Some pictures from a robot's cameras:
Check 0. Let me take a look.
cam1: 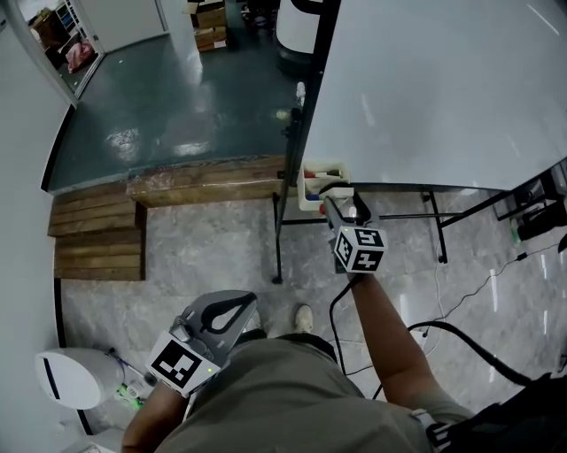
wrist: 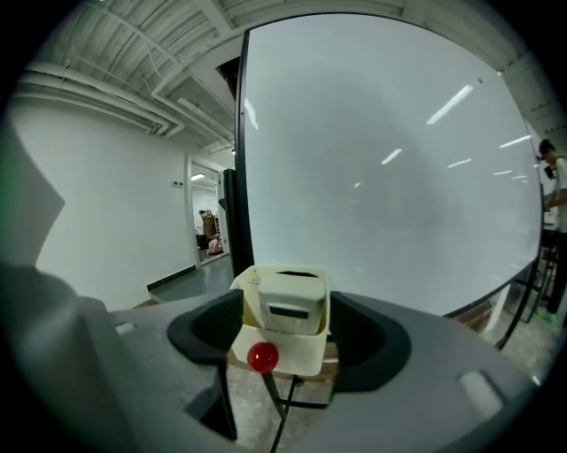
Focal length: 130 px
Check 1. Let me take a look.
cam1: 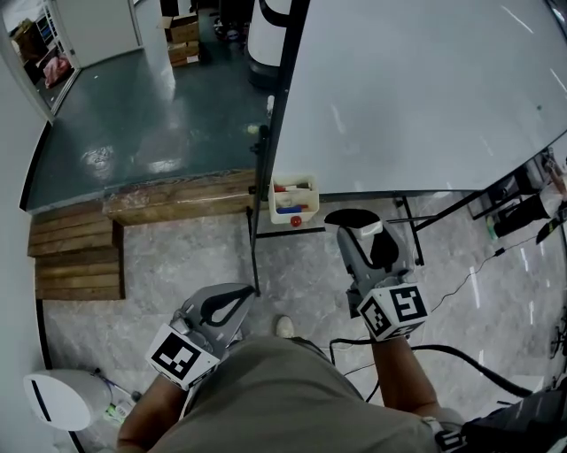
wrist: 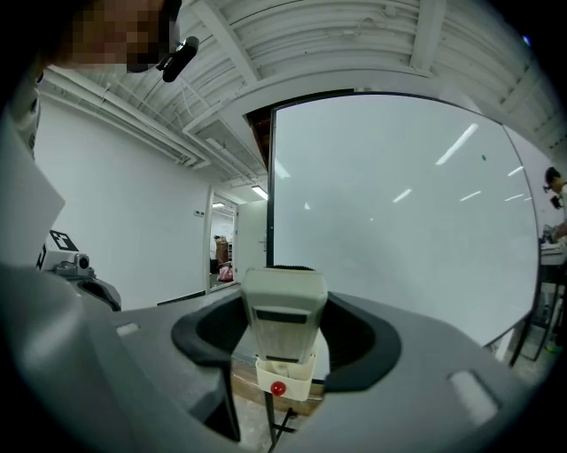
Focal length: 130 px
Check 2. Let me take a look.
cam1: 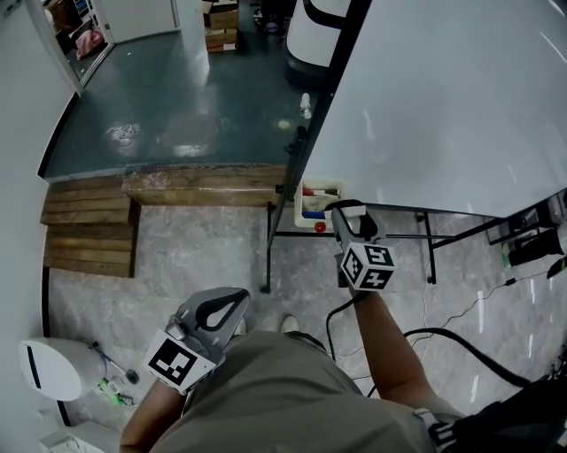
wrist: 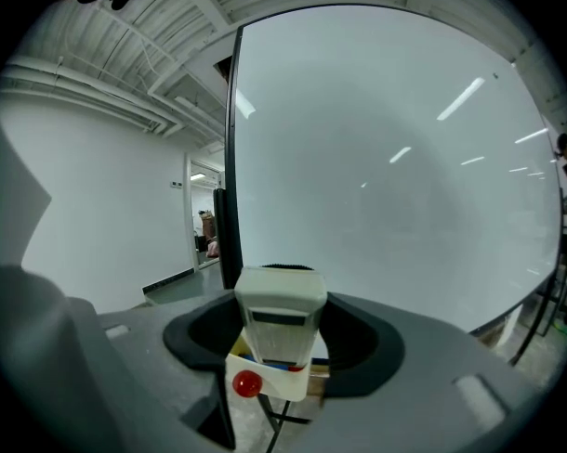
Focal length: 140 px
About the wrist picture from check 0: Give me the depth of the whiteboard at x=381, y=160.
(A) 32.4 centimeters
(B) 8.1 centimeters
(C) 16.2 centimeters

(C)

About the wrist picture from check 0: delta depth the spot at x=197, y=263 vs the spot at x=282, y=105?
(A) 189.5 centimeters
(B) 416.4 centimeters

(A)

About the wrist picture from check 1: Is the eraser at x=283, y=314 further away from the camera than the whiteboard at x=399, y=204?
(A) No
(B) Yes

(A)

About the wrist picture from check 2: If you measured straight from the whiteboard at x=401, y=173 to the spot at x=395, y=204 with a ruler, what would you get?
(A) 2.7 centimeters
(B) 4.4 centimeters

(B)

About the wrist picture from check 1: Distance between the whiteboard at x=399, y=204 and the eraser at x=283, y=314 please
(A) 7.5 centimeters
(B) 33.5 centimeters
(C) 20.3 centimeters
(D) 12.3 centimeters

(B)

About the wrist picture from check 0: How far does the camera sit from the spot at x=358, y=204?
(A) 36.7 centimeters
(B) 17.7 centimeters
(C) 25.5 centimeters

(B)

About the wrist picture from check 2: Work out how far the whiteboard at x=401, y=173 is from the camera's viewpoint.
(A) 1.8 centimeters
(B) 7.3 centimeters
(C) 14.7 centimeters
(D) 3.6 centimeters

(C)

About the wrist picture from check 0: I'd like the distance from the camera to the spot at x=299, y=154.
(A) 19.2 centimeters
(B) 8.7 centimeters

(A)

